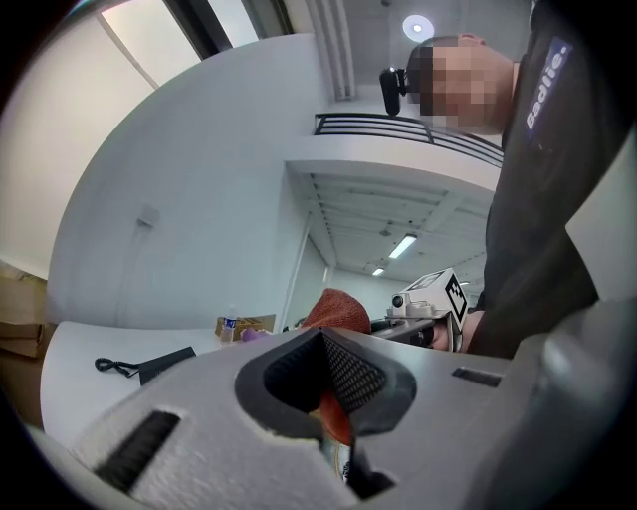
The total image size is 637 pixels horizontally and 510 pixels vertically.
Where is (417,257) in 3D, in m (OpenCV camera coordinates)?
(2.460, 0.081, 3.369)

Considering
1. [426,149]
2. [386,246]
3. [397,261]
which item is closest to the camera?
[426,149]

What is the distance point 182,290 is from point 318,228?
262.4 cm

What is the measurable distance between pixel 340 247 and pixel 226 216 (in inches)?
133.44

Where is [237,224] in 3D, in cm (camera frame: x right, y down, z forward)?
(-62.0, -22.5, 104.6)

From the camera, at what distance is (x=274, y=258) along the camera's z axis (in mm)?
1664

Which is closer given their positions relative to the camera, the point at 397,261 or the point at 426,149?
the point at 426,149

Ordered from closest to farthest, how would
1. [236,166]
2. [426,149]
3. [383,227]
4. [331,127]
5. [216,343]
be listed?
1. [216,343]
2. [236,166]
3. [426,149]
4. [331,127]
5. [383,227]

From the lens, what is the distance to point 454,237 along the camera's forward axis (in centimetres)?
220.3

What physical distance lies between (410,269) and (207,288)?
4.91 m

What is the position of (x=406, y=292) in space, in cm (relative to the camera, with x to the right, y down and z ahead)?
(14.1, 6.2, 21.9)

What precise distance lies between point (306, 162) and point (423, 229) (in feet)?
7.05

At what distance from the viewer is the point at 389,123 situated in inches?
59.61

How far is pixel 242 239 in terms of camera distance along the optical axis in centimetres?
113.0

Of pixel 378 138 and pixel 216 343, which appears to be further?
pixel 378 138

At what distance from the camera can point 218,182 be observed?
0.80 metres

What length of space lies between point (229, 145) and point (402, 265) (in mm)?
4644

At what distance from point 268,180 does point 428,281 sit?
1.46 metres

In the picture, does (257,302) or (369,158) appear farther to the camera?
(257,302)

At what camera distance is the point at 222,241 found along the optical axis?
935 mm

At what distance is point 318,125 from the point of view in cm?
186.4

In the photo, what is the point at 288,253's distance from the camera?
1995mm

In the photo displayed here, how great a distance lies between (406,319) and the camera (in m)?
0.19
